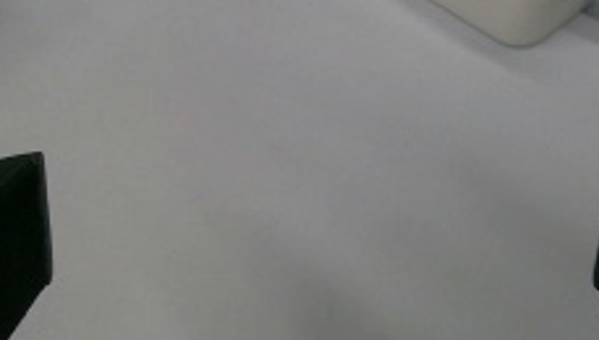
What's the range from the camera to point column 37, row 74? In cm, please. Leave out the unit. 28.0
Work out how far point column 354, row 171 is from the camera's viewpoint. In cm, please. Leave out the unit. 21.2
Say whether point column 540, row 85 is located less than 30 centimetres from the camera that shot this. yes
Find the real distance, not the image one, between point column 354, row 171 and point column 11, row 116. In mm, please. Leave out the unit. 172
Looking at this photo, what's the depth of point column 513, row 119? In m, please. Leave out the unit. 0.209
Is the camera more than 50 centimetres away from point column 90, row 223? no
